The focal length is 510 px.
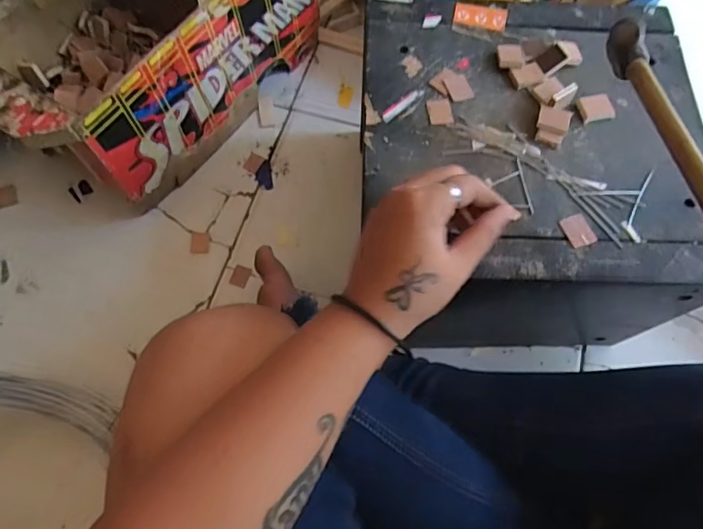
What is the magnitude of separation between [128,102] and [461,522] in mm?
452

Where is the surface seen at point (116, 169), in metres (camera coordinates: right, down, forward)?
(-0.227, -0.093, 0.501)

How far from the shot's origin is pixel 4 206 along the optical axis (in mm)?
606

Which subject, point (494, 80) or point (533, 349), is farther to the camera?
point (533, 349)

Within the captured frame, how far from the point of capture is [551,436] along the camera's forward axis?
40.7cm

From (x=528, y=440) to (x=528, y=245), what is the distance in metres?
0.169

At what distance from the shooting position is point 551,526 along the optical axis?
38.7 centimetres

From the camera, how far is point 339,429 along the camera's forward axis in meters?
0.284

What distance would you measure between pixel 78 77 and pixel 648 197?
0.573m

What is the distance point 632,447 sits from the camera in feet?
1.217

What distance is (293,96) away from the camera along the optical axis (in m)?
0.668

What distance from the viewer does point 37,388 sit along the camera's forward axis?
47.8cm

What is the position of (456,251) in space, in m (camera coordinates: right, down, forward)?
(0.063, -0.008, 0.298)

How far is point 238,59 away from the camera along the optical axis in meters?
0.572

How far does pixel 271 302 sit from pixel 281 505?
0.793 feet

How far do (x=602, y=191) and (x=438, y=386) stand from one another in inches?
8.34

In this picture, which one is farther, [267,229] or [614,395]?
[267,229]

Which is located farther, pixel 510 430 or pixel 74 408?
pixel 74 408

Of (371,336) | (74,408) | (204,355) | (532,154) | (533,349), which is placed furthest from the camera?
(533,349)

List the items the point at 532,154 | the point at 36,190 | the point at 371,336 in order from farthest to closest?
1. the point at 36,190
2. the point at 532,154
3. the point at 371,336

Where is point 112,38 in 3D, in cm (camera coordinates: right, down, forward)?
(-25.8, -24.6, 55.9)

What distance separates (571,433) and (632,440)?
0.145 ft

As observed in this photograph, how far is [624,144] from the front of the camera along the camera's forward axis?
0.391 meters
